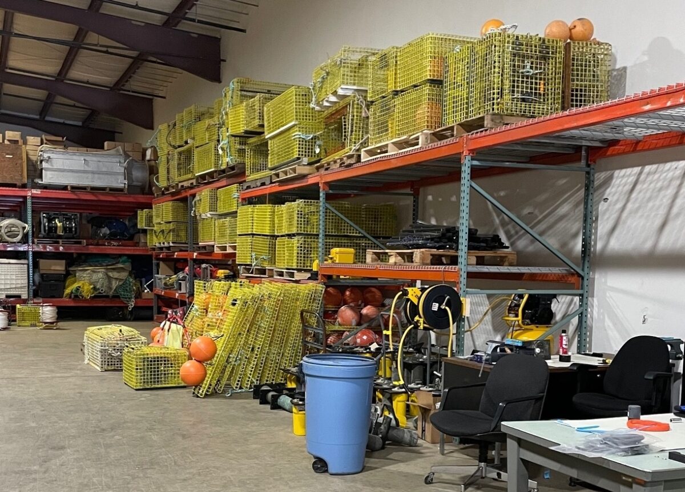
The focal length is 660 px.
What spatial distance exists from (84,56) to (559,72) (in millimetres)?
16898

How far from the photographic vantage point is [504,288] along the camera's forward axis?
7957 mm

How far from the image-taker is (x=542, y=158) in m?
7.30

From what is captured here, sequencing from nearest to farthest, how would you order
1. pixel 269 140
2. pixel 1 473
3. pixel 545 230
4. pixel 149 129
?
pixel 1 473 → pixel 545 230 → pixel 269 140 → pixel 149 129

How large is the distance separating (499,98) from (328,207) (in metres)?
4.05

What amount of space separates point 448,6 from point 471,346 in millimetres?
4493

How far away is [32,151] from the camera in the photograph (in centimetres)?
1728

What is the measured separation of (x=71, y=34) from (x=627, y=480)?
18412mm

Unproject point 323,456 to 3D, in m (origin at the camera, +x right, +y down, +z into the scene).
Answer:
(-0.15, 1.72, 5.41)

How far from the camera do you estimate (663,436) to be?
351 centimetres

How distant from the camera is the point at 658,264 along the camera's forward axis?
239 inches

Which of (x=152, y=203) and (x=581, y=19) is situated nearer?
(x=581, y=19)

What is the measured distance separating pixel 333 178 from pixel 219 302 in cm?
243

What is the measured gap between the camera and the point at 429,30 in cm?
919

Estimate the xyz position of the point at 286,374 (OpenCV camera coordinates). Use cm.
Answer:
(-73, 166, 859)

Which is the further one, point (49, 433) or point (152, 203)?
point (152, 203)

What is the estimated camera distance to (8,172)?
1661 cm

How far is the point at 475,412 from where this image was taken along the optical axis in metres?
5.16

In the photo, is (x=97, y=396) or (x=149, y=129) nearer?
(x=97, y=396)

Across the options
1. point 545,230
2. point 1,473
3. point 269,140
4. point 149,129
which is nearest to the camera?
point 1,473

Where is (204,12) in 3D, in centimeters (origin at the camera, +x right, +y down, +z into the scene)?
(-327, -550, 1563)

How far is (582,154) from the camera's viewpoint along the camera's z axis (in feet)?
22.1

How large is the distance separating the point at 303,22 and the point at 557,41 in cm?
772
